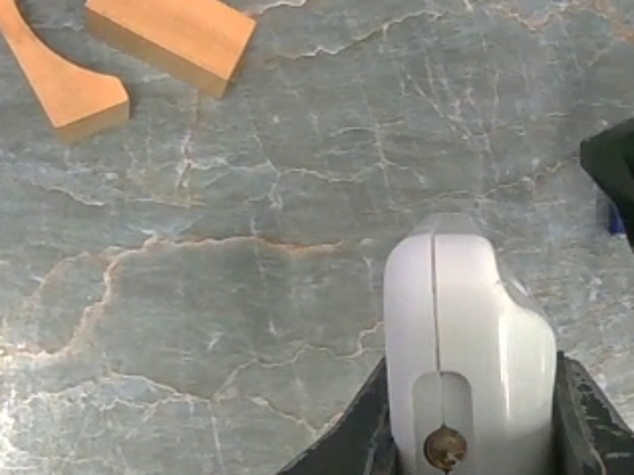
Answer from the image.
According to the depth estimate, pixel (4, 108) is 316 millimeters from the camera.
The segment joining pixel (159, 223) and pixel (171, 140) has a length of 31 millimeters.
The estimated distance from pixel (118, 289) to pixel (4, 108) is 71 millimeters.
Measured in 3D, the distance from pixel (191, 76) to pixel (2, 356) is 113 millimeters.
